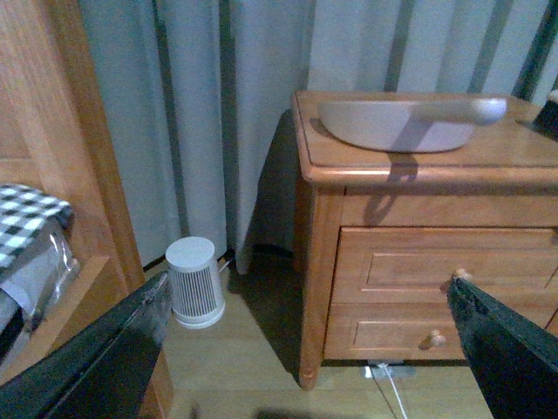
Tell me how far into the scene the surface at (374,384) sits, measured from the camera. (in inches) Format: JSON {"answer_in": 26.2}
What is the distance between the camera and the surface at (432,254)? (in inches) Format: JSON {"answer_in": 19.7}
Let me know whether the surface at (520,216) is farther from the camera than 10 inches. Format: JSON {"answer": true}
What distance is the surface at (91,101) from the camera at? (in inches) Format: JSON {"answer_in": 13.6}
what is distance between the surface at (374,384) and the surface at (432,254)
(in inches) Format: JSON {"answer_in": 12.6}
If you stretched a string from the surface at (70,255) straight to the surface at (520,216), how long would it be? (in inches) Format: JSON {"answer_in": 21.7}
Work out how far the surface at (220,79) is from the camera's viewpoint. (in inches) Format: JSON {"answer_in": 29.6}
